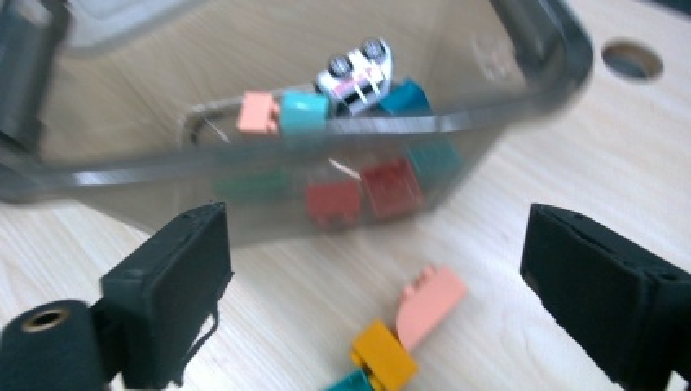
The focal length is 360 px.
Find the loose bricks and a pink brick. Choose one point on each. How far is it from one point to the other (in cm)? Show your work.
Loose bricks: at (408, 331), depth: about 18.2 cm
Pink brick: at (429, 303), depth: about 18.9 cm
Gap in the image plane: about 1.8 cm
Depth gap = 18.9 - 18.2 = 0.7 cm
Straight-line distance = sqrt(gap in the image plane^2 + depth gap^2) = sqrt(1.8^2 + 0.7^2) = 1.9 cm
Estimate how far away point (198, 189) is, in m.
0.15
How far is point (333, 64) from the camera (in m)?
0.24
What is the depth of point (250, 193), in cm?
16.0
